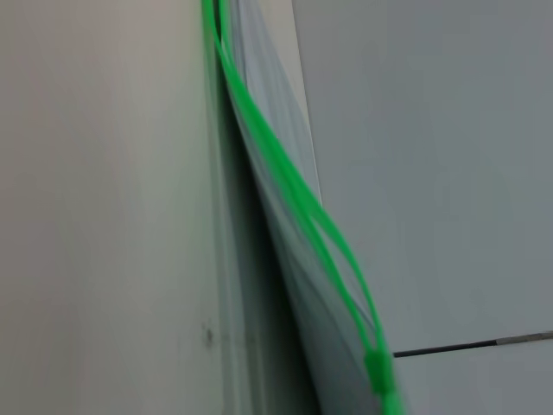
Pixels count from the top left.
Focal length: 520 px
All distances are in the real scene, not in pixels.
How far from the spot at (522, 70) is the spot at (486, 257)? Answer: 6.1 in
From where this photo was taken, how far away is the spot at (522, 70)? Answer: 16.6 in
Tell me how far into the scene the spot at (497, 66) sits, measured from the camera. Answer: 16.8 in
